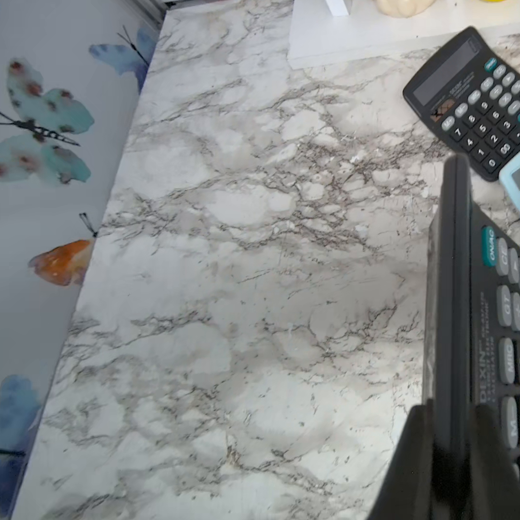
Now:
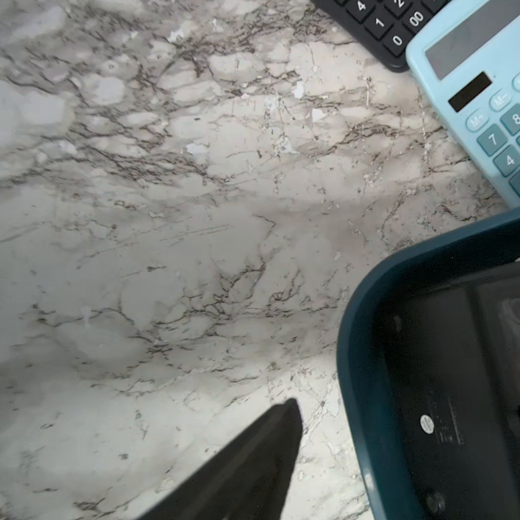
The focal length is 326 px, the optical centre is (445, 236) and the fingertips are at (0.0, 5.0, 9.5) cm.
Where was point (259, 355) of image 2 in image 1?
[389, 367]
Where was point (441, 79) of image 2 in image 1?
out of view
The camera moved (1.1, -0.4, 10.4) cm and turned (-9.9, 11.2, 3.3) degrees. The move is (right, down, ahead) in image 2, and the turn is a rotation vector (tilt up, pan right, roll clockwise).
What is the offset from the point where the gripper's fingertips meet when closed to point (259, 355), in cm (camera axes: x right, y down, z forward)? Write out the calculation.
Match in image 1: (389, 367)
Lens distortion: small
Corrected for the turn = (389, 367) rotated by (9.9, -11.2, -3.3) degrees = (331, 315)
Parallax in x = 331 − 259 = 72 px
Pixels from centre = 331 − 445 = -114 px
Depth = (focal length × move right − pixels from centre × move ahead) / parallax = (326 × 1.1 − (-114) × 10.4) / 72 = (358.6 − (-1185.6)) / 72 = 1544.2 / 72 = 21.4 cm
Right of the camera ≈ -12.3 cm
Down from the camera ≈ 7.4 cm
Offset = (right, down, depth) − fingertips = (-12.3, 7.4, 21.4) − (0.0, 5.0, 9.5) = (-12.3, 2.4, 11.9) cm
Would the fingertips close on that exact spot? no
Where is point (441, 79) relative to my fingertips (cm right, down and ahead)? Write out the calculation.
Match in image 1: out of view, so can't triangulate
Depth by eye ≈ 21.9 cm
Right of the camera ≈ -0.3 cm
Down from the camera ≈ -9.9 cm
Offset = (right, down, depth) − fingertips = (-0.3, -9.9, 21.9) − (0.0, 5.0, 9.5) = (-0.3, -14.9, 12.4) cm
Would the fingertips close on that exact spot? no
